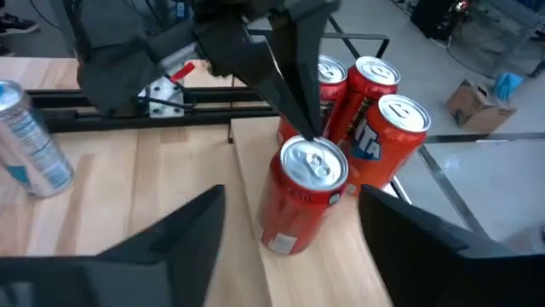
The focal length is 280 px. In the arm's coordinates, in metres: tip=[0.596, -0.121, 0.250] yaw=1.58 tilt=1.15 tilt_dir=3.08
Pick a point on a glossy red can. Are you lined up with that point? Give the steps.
Glossy red can: at (304, 198)
Spot straight below the gripper: below the image
Error right in the image ≈ 0.026 m
Error up in the image ≈ 0.056 m
Image right, in the arm's axes = (cos(yaw), sin(yaw)) = (cos(1.58), sin(1.58)) = (-0.009, 1.000)
Image up, in the arm's axes = (-sin(yaw), cos(yaw)) = (-1.000, -0.009)
Move = error right * image right + error up * image up = 0.026 * (-0.009, 1.000) + 0.056 * (-1.000, -0.009) = (-0.056, 0.025) m
Goal = tip + move = (0.596, -0.121) + (-0.056, 0.025) = (0.540, -0.096) m
Distance to move = sqrt((-0.056)^2 + 0.025^2) = 0.061 m
Lined up (within 0.02 m)? 0.061 >= 0.02, so no
